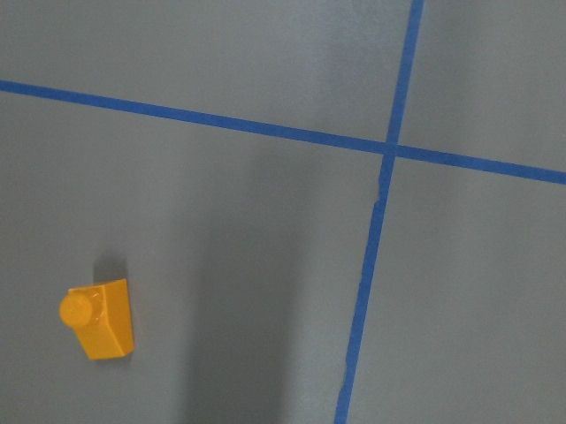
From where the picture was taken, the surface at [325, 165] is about 34.6 cm away.
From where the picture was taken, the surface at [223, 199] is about 35.4 cm away.
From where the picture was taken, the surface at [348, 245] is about 34.3 cm away.
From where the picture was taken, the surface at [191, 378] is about 35.2 cm away.
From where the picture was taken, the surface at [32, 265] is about 36.9 cm away.
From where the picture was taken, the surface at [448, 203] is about 33.6 cm away.
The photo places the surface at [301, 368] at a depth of 34.3 cm.
